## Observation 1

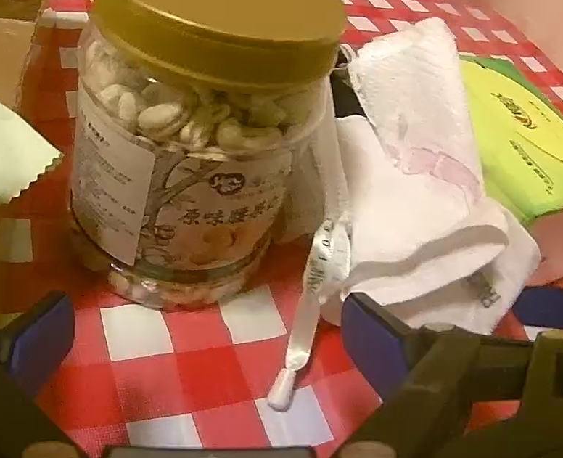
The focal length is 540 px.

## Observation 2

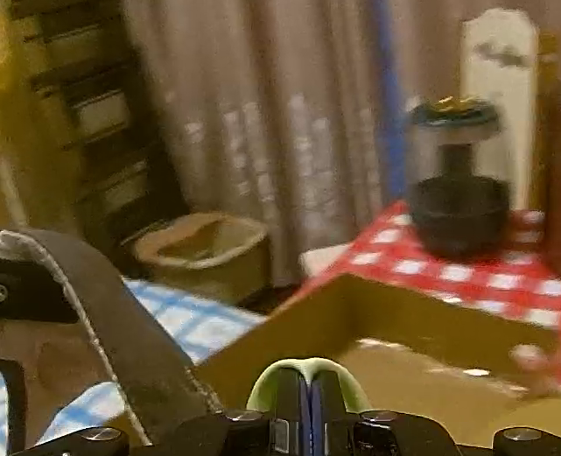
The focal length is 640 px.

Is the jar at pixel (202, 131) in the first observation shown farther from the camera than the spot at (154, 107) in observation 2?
No.
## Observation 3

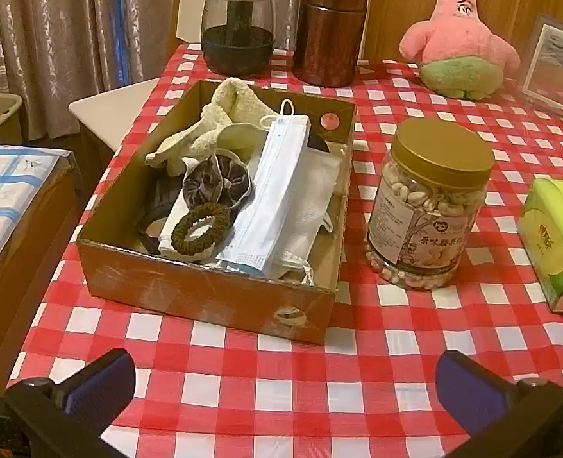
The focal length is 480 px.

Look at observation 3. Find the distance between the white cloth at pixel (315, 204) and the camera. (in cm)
46.0
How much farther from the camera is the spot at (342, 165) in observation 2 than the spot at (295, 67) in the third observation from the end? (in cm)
179.7
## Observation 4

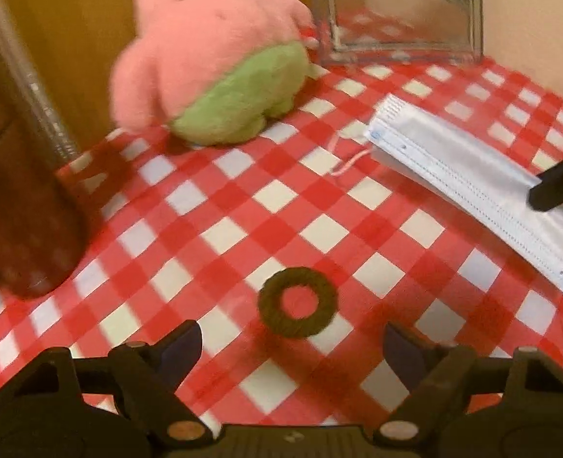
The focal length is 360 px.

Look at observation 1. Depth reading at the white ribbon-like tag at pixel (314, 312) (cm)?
22.4
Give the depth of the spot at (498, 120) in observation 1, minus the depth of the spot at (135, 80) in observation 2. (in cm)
-208.5
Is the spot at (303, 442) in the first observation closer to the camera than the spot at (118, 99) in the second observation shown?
Yes.
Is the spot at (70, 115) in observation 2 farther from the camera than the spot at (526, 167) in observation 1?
Yes.
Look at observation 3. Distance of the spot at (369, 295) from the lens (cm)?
43.3
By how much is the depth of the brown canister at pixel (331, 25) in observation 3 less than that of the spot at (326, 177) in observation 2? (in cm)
130.7
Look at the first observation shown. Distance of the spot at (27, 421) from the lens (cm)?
6.5
